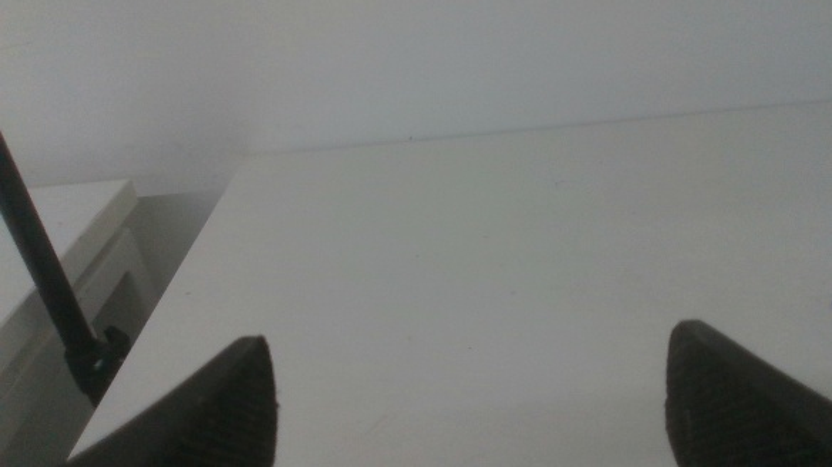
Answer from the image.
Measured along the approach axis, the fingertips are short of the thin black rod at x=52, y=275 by 27.8 cm.
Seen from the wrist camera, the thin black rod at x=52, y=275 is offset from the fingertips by 26.5 cm to the left.
